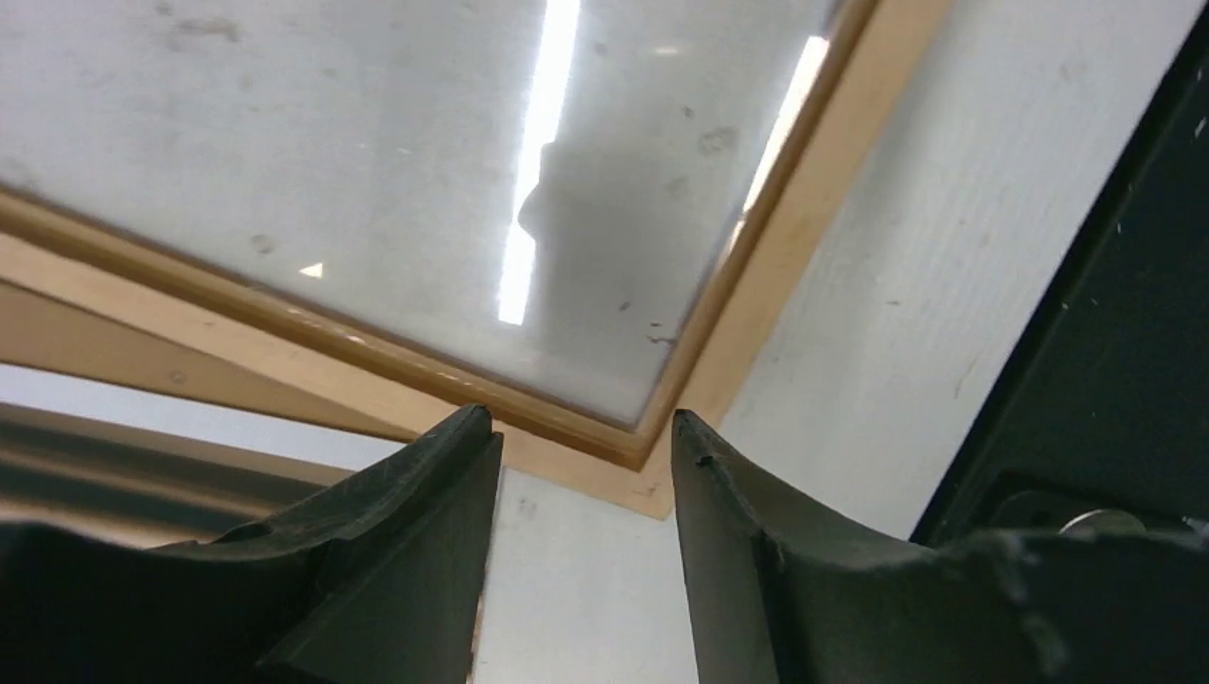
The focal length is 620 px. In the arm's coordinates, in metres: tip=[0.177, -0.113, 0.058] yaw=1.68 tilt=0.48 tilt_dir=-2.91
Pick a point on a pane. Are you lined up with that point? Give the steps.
Pane: at (468, 167)
Going straight down, the gripper lands at: (598, 334)
Gap right in the image ~ -0.039 m
Gap up in the image ~ 0.053 m
Image right, in the arm's axes = (cos(yaw), sin(yaw)) = (cos(1.68), sin(1.68)) = (-0.109, 0.994)
Image up, in the arm's axes = (-sin(yaw), cos(yaw)) = (-0.994, -0.109)
Move = gap right * image right + gap up * image up = -0.039 * (-0.109, 0.994) + 0.053 * (-0.994, -0.109) = (-0.048, -0.045) m
Goal = tip + move = (0.177, -0.113) + (-0.048, -0.045) = (0.129, -0.158) m
Length of the move = sqrt((-0.048)**2 + (-0.045)**2) = 0.066 m
Lined up (within 0.02 m)? 0.066 >= 0.02, so no
